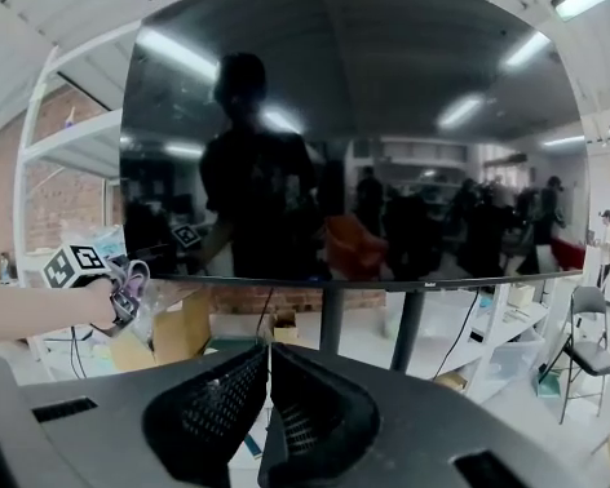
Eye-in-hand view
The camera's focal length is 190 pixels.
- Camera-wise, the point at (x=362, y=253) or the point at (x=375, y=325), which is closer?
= point at (x=362, y=253)
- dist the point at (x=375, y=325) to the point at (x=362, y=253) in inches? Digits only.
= 33.7
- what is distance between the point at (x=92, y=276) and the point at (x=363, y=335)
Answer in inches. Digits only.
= 40.8
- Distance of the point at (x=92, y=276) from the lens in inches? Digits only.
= 7.4
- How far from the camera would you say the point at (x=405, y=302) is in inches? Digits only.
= 18.8
